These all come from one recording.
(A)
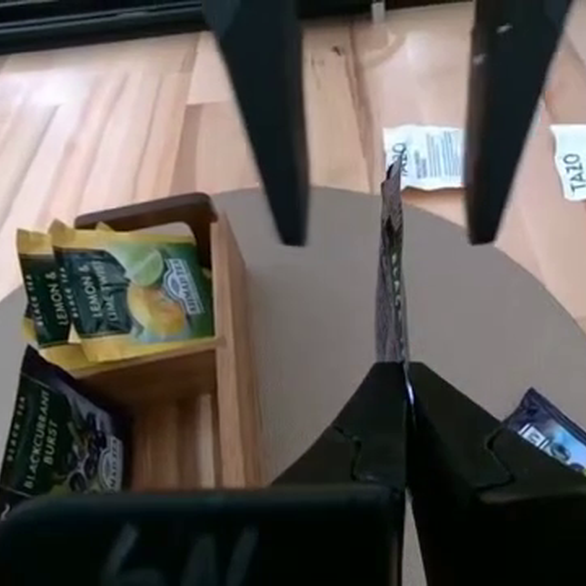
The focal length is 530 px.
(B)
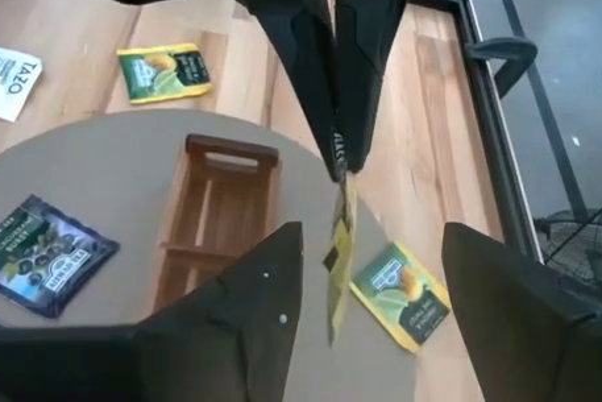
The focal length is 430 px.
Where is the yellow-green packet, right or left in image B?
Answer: left
